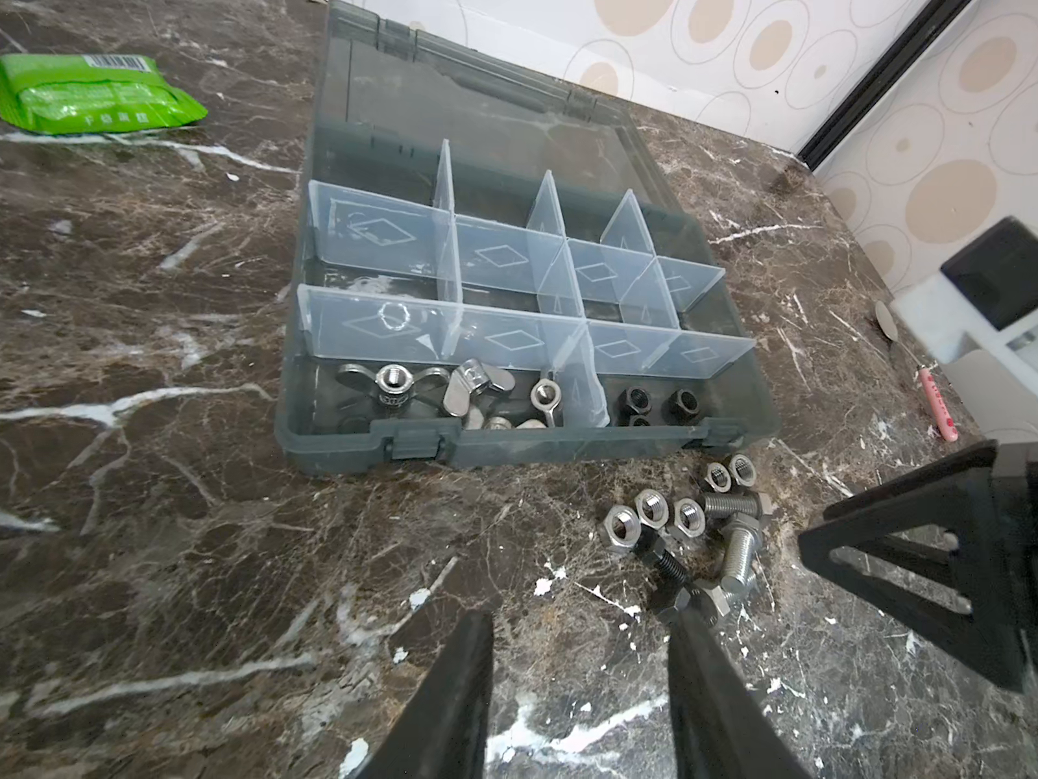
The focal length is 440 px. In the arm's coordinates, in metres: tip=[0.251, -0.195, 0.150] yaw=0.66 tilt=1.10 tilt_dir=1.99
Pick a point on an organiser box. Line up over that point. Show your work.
Organiser box: at (534, 456)
Going straight down, the gripper lands at: (446, 671)
Offset right in the picture ≈ 0.032 m
Offset up in the picture ≈ 0.099 m
Picture right, in the arm's axes = (cos(yaw), sin(yaw)) = (cos(0.66), sin(0.66)) = (0.790, 0.613)
Picture up, in the arm's axes = (-sin(yaw), cos(yaw)) = (-0.613, 0.790)
Move = offset right × picture right + offset up × picture up = 0.032 × (0.790, 0.613) + 0.099 × (-0.613, 0.790) = (-0.035, 0.098) m
New position = tip + move = (0.251, -0.195) + (-0.035, 0.098) = (0.216, -0.097) m
Distance to move = √((-0.035)² + 0.098²) = 0.104 m
Lined up before the move (within 0.02 m)? 0.104 ≥ 0.02, so no
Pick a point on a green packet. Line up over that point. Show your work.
Green packet: at (90, 95)
Going straight down, the gripper lands at: (446, 671)
Offset right in the picture ≈ -0.235 m
Offset up in the picture ≈ 0.251 m
Picture right, in the arm's axes = (cos(yaw), sin(yaw)) = (cos(0.66), sin(0.66)) = (0.790, 0.613)
Picture up, in the arm's axes = (-sin(yaw), cos(yaw)) = (-0.613, 0.790)
Move = offset right × picture right + offset up × picture up = -0.235 × (0.790, 0.613) + 0.251 × (-0.613, 0.790) = (-0.340, 0.054) m
New position = tip + move = (0.251, -0.195) + (-0.340, 0.054) = (-0.089, -0.141) m
Distance to move = √((-0.340)² + 0.054²) = 0.344 m
Lined up before the move (within 0.02 m)? 0.344 ≥ 0.02, so no
